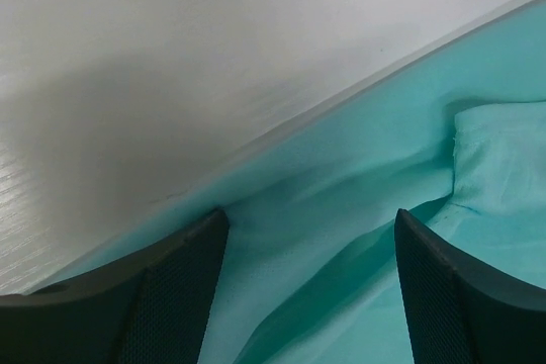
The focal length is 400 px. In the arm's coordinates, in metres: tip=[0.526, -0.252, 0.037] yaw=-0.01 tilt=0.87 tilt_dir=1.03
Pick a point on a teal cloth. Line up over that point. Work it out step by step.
Teal cloth: at (306, 332)
Spot straight below the gripper: (290, 207)
Error right in the picture: about 0.007 m
Error up in the picture: about -0.057 m
Picture right, in the arm's axes = (cos(yaw), sin(yaw)) = (cos(-0.01), sin(-0.01)) = (1.000, -0.010)
Picture up, in the arm's axes = (-sin(yaw), cos(yaw)) = (0.010, 1.000)
Move = error right * picture right + error up * picture up = 0.007 * (1.000, -0.010) + (-0.057) * (0.010, 1.000) = (0.006, -0.057) m
New position = tip + move = (0.526, -0.252) + (0.006, -0.057) = (0.532, -0.309) m
Distance to move = sqrt(0.006^2 + (-0.057)^2) = 0.057 m
Lined up to begin with (within 0.02 m)? 0.057 >= 0.02, so no
